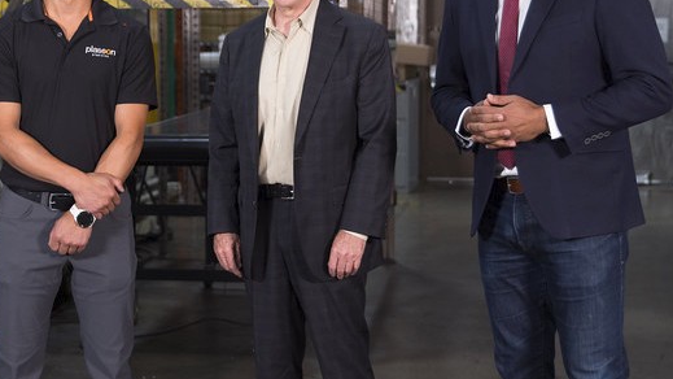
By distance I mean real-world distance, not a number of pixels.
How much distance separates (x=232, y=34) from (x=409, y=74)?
7755 mm

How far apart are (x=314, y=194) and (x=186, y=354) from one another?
2.40 metres

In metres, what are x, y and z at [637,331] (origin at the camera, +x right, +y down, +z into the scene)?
(1.33, 0.63, 5.67)

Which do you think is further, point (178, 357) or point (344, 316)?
point (178, 357)

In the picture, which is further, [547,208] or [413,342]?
[413,342]

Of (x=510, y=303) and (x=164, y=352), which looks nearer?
(x=510, y=303)

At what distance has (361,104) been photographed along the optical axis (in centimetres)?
295

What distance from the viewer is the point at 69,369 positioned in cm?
484

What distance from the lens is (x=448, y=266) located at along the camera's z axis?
23.8 ft

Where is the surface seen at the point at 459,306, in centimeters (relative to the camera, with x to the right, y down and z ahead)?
(60, 58, 617)

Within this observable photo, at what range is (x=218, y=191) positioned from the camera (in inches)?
122

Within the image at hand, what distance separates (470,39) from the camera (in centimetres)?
286

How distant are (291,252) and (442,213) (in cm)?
658

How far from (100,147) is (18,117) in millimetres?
212

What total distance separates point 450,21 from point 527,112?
0.43 meters

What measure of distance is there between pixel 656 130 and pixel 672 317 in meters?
5.72

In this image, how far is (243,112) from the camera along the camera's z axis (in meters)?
3.00

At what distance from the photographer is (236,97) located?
119 inches

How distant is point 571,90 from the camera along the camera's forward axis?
8.85 ft

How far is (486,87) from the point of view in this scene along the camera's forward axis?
2.82m

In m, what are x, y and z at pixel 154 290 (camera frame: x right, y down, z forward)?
(-0.96, 0.54, 6.55)
